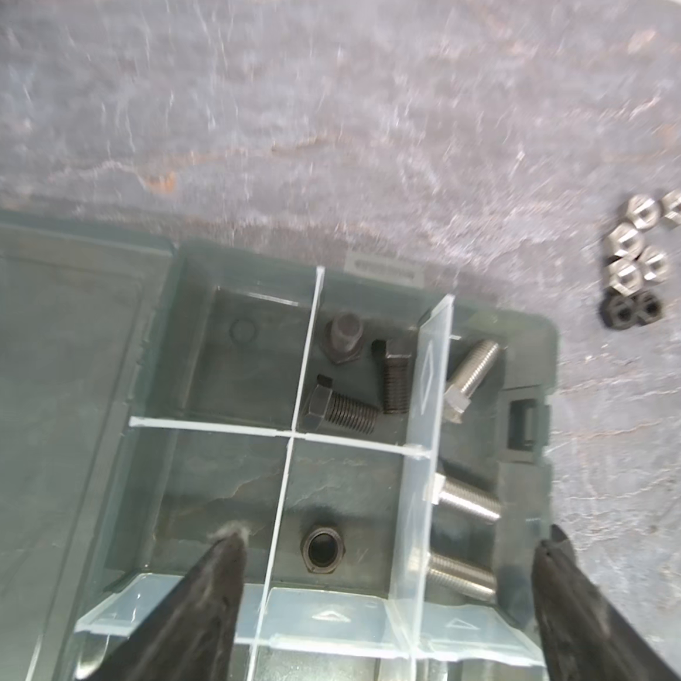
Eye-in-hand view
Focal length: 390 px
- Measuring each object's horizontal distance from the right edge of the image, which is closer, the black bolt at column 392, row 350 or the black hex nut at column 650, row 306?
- the black hex nut
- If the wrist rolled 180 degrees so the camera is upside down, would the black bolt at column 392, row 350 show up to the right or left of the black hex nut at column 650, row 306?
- right
